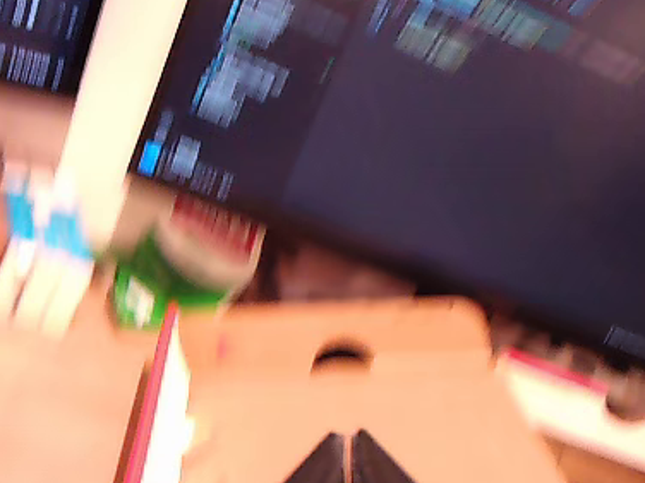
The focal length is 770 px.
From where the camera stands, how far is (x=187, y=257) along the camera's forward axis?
616 millimetres

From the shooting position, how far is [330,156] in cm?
52.0

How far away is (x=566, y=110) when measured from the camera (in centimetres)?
52.2

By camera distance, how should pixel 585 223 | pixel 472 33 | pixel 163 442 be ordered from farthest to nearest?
1. pixel 585 223
2. pixel 472 33
3. pixel 163 442

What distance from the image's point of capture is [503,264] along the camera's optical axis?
55.6 centimetres

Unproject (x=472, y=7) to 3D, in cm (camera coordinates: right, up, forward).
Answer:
(9.4, 14.6, 49.5)

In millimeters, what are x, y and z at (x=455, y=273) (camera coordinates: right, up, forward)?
(96, -23, 556)

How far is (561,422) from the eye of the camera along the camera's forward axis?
0.521 metres

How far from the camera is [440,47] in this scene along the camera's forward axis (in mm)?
501

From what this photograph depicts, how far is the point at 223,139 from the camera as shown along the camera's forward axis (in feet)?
1.677

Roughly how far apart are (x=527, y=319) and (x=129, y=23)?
0.363 m

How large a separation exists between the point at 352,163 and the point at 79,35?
0.662 feet

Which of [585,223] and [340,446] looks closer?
[340,446]

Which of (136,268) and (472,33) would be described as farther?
(136,268)

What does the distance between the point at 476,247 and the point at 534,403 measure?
11.6cm

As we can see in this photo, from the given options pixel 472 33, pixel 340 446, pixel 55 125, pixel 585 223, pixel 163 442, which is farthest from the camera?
pixel 55 125

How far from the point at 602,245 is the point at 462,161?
0.125m

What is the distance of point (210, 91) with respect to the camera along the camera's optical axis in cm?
50.0

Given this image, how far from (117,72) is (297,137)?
0.551 ft

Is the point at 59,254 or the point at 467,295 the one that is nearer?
the point at 59,254

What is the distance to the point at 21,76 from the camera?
52.5 centimetres

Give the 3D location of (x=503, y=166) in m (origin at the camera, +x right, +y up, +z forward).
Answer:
(0.123, 0.051, 0.531)

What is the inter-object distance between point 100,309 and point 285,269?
7.21 inches
